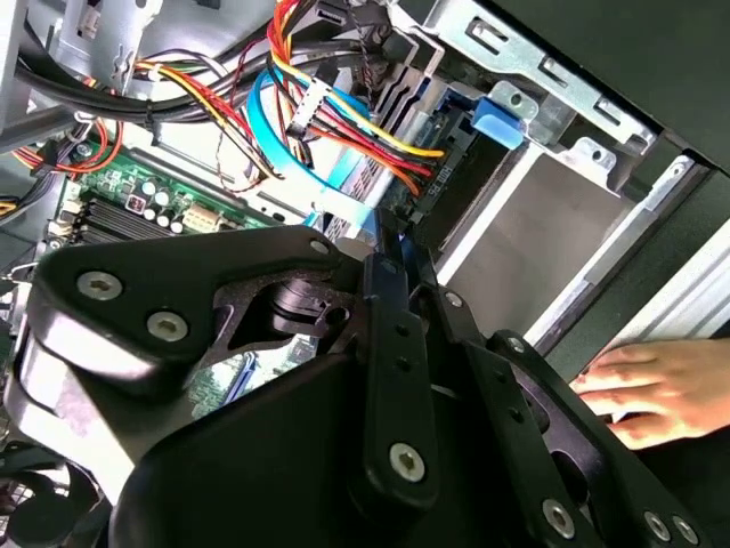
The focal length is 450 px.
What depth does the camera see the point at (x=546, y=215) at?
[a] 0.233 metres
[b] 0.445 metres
a
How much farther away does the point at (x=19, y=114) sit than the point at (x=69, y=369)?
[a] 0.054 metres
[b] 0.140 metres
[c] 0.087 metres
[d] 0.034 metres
b
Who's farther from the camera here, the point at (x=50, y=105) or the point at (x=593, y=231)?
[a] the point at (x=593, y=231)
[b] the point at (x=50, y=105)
b
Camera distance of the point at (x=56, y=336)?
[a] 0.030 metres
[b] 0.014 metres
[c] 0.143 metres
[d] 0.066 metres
d
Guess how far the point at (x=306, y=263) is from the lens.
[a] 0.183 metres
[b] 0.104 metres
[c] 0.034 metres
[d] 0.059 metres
b
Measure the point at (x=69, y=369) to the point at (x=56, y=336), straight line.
0.005 metres
